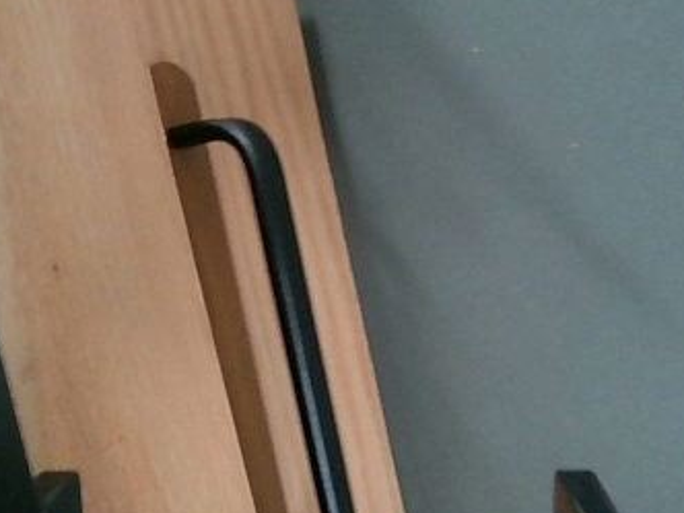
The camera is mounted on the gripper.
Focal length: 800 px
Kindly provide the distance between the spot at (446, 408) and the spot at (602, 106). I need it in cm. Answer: Just about 15.9 centimeters.
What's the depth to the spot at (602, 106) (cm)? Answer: That's 32.5 centimeters.
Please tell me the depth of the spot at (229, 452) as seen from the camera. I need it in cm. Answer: Depth: 22.3 centimeters.
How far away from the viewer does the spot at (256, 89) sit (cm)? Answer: Its depth is about 31.5 centimeters.
